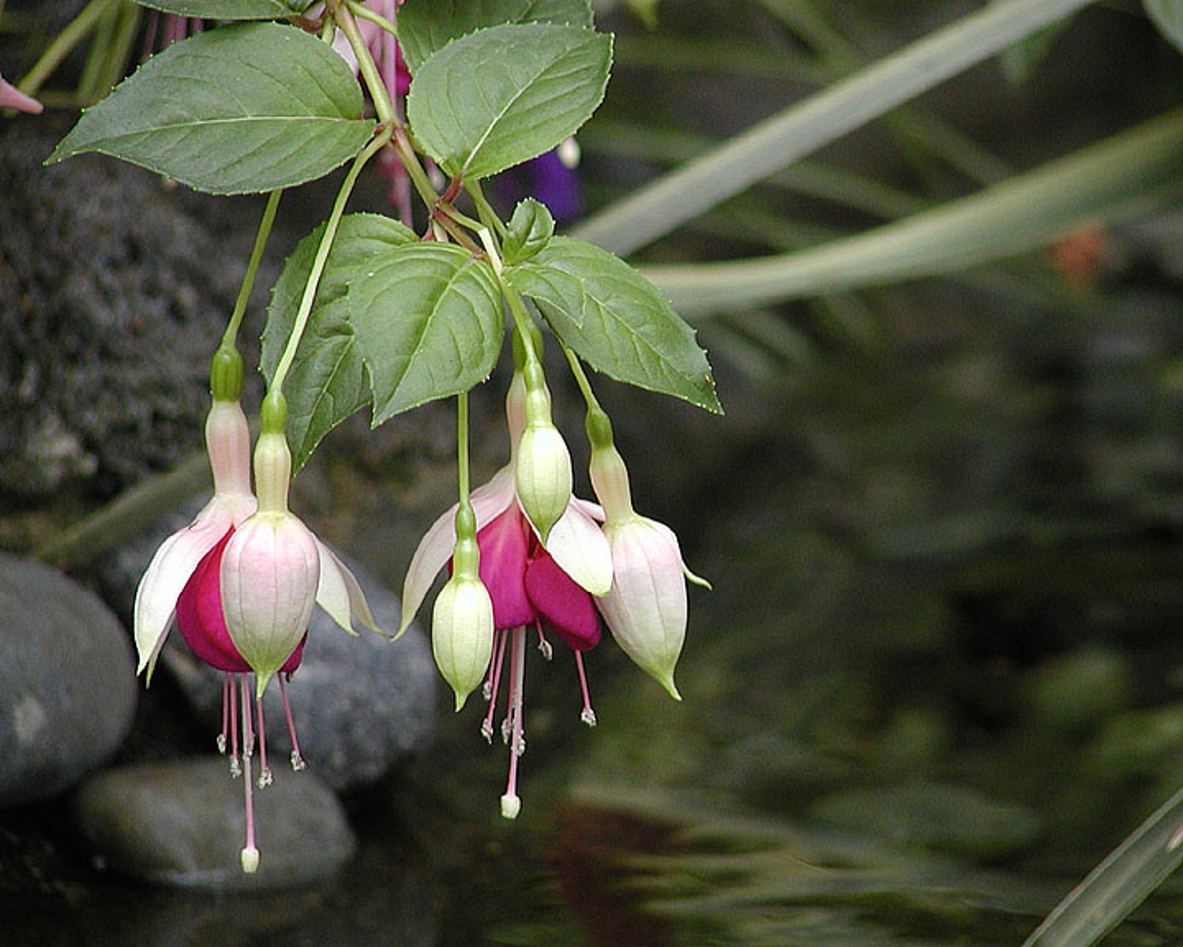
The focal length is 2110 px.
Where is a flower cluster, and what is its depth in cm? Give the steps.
Pixel: (243, 581)
Endpoints: (234, 354), (248, 867)
Size in the image = √((248 - 234)² + (867 - 354)²) = 513 px
Real size ≈ 8.6 cm
Distance from the camera = focal length × real size / size in the image = 2110 × 8.6 / 513 = 35.4 cm
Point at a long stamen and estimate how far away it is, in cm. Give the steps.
Pixel: (516, 722)
Endpoints: (511, 817), (520, 628)
Size in the image = √((520 - 511)² + (817 - 628)²) = 189 px
Real size ≈ 3.4 cm
Distance from the camera = focal length × real size / size in the image = 2110 × 3.4 / 189 = 38.0 cm
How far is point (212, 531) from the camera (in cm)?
36.4
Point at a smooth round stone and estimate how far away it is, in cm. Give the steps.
Pixel: (211, 826)
Endpoints: (76, 816), (352, 836)
Size in the image = √((352 - 76)² + (836 - 816)²) = 277 px
Real size ≈ 6.7 cm
Distance from the camera = focal length × real size / size in the image = 2110 × 6.7 / 277 = 51.0 cm
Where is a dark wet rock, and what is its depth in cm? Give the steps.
Pixel: (327, 684)
Endpoints: (104, 586), (429, 727)
Size in the image = √((429 - 104)² + (727 - 586)²) = 354 px
Real size ≈ 9.5 cm
Distance from the camera = focal length × real size / size in the image = 2110 × 9.5 / 354 = 56.6 cm
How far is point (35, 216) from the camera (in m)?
0.59
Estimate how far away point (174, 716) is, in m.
0.57
